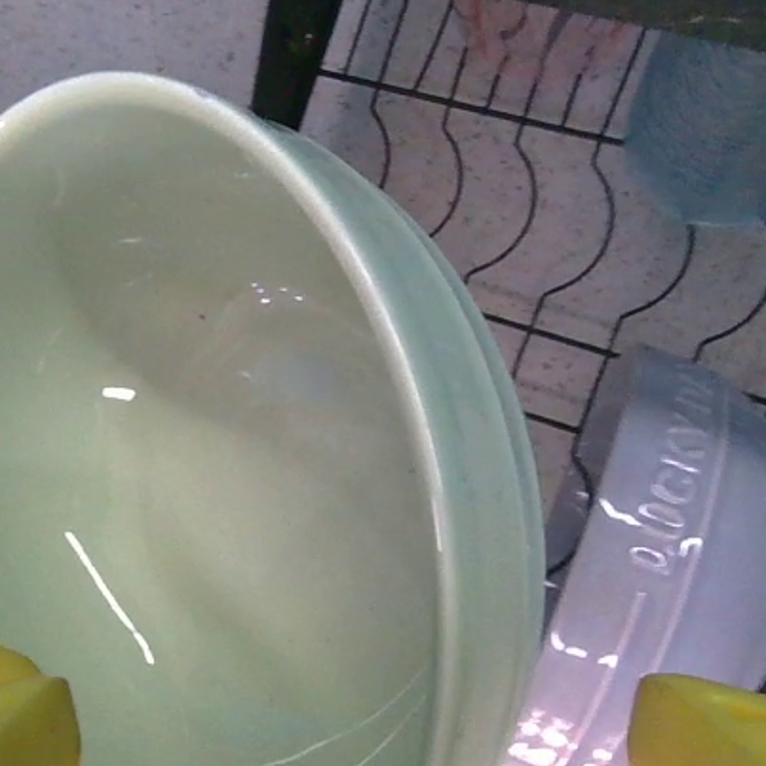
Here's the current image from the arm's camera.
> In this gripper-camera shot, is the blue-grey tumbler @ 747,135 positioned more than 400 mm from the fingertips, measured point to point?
no
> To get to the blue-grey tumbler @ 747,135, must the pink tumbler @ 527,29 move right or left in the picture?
right
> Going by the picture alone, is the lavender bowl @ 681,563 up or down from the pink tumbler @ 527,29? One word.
down
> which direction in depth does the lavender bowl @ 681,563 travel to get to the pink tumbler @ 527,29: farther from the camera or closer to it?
farther
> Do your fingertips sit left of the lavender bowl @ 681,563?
yes
